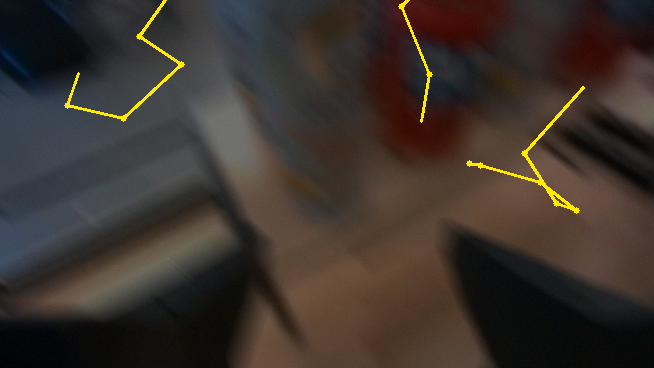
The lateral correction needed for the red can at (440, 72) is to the right.
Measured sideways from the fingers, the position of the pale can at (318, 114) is 0.6 inches left.
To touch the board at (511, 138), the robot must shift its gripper 5.4 inches right, 0.0 inches up and 6.7 inches forward.
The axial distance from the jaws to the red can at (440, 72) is 4.0 inches.
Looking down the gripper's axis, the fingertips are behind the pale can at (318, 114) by 2.3 inches.
